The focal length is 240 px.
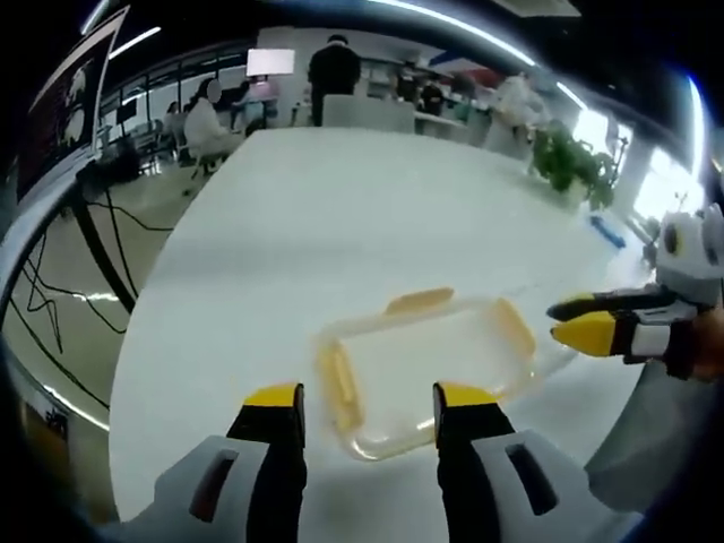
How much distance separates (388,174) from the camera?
494 millimetres

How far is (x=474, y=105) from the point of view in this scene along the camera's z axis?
10.085 ft

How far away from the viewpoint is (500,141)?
1255mm

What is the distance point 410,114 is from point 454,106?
310.9 cm

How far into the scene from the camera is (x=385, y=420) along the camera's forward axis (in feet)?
0.476

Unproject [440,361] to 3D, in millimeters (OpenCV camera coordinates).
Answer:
(59, 73, 184)

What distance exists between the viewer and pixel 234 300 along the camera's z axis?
205 millimetres

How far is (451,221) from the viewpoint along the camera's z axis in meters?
0.368

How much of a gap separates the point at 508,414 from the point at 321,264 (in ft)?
0.767

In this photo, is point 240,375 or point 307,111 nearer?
point 240,375

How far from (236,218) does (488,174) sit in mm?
728

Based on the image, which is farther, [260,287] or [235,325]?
[260,287]

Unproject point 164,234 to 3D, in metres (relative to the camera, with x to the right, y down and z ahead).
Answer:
(-1.786, -0.340, 1.518)

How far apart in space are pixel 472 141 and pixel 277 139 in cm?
279.0

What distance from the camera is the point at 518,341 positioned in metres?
0.204

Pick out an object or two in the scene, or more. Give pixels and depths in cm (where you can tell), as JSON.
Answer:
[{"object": "clear plastic container", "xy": [429, 368]}, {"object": "clear lid", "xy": [560, 360]}, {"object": "potted plant", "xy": [570, 170]}, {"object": "white table", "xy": [339, 215], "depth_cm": 33.7}]

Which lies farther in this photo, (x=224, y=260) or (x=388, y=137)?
(x=388, y=137)

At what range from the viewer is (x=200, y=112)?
115.9cm
